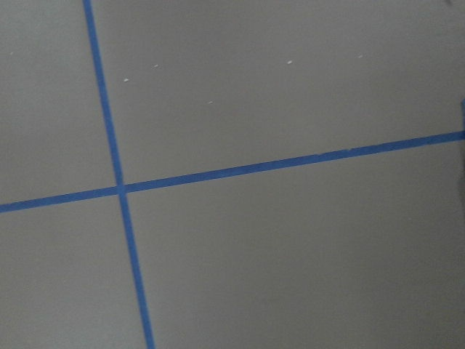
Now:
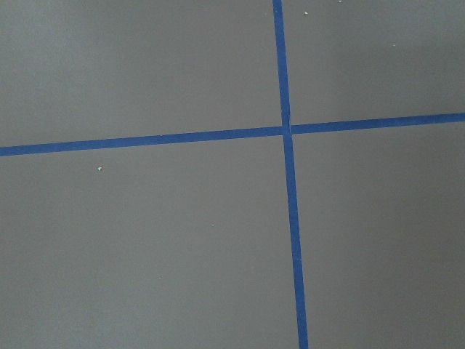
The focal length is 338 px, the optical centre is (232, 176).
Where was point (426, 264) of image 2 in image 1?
[257, 305]
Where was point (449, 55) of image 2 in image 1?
[264, 107]
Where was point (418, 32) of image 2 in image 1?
[234, 87]
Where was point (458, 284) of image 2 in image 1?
[288, 322]
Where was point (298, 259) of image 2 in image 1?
[141, 307]
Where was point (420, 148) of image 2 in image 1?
[243, 198]
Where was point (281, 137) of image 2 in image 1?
[116, 196]
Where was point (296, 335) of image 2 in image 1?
out of view
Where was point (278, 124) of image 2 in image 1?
[112, 185]
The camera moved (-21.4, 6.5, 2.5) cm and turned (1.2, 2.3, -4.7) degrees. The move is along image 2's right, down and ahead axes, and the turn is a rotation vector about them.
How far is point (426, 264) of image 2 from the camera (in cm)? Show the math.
In image 1: (257, 305)
Lens distortion: small
Without the rotation = (257, 305) rotated by (-1.2, -2.3, 4.7) degrees = (233, 314)
Parallax in x = 233 - 426 = -193 px
Pixels from centre = 233 - 232 = 1 px
Depth = (focal length * move right - pixels from centre * move ahead) / parallax = (338 * (-21.4) - 1 * 2.5) / (-193) = (-7233.2 - 2.5) / (-193) = -7235.7 / (-193) = 37.5 cm
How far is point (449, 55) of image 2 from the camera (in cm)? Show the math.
In image 1: (264, 107)
Lens distortion: small
Without the rotation = (264, 107) rotated by (-1.2, -2.3, 4.7) degrees = (255, 117)
Parallax in x = 255 - 449 = -194 px
Pixels from centre = 255 - 232 = 23 px
Depth = (focal length * move right - pixels from centre * move ahead) / parallax = (338 * (-21.4) - 23 * 2.5) / (-194) = (-7233.2 - 57.5) / (-194) = -7290.7 / (-194) = 37.6 cm
